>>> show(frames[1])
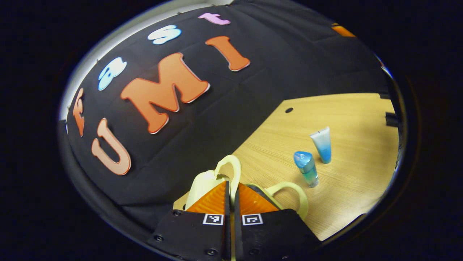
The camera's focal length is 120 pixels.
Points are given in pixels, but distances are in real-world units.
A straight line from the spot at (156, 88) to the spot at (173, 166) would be 436 mm long.
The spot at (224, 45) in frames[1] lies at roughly 482 mm from the camera.
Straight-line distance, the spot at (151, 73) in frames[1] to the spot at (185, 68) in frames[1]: 173 mm.
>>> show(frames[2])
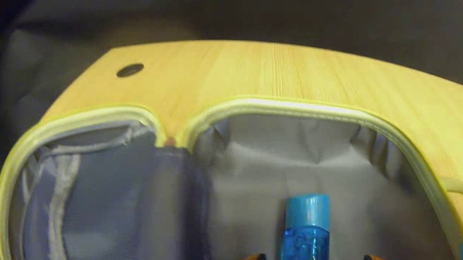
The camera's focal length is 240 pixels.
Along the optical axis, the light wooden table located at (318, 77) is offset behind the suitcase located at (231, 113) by 162 mm.
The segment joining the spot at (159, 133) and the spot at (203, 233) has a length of 93 mm.
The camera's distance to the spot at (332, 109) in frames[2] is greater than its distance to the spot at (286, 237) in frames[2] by 48 mm.
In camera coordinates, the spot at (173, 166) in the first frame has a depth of 518 mm.
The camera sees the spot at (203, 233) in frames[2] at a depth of 165 mm.
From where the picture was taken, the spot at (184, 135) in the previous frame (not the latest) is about 516 mm away.
